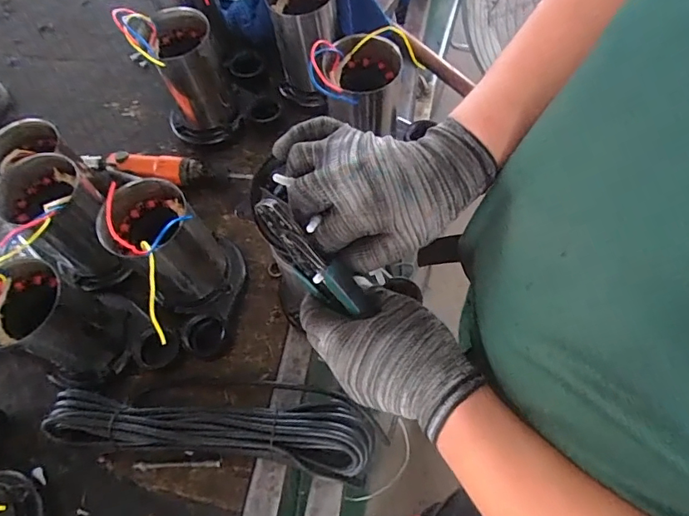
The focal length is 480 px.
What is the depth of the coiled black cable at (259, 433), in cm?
54.1
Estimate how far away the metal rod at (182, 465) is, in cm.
54.8
